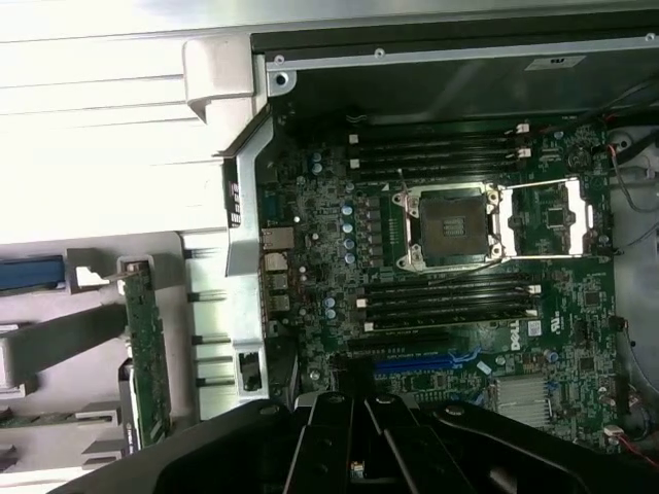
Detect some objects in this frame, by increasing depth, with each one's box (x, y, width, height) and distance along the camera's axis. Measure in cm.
blue plastic part: [0, 256, 65, 35], 30.1 cm
green RAM module: [124, 261, 47, 190], 30.7 cm
blue plastic part: [264, 195, 15, 24], 34.2 cm
blue plastic part: [375, 347, 106, 28], 34.7 cm
silver metal heatsink: [496, 375, 55, 53], 35.0 cm
green computer motherboard: [257, 117, 359, 332], 35.3 cm

